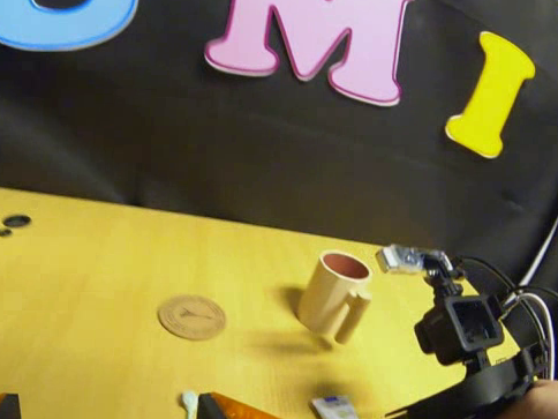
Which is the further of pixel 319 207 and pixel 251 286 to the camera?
pixel 319 207

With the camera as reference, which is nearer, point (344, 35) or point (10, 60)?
point (10, 60)

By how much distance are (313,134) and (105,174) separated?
38.4cm

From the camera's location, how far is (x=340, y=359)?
44.4 centimetres

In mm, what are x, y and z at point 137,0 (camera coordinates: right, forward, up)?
(-170, 451, 364)

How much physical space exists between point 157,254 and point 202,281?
0.307 ft

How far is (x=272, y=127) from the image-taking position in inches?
25.04

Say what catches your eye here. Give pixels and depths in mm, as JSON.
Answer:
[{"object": "coaster", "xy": [190, 316], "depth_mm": 436}]

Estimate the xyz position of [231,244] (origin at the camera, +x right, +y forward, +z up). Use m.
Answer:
(-0.086, 0.661, -0.070)

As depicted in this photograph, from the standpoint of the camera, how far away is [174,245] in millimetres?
598

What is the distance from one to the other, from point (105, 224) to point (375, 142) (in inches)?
21.05

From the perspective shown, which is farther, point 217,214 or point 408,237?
point 408,237

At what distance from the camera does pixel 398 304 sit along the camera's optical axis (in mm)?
625

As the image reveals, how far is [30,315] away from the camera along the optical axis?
33.1cm

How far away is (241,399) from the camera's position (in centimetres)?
33.6

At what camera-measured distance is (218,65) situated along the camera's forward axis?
0.544 m

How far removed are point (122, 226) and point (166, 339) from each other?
0.983 feet

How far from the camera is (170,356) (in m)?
0.362
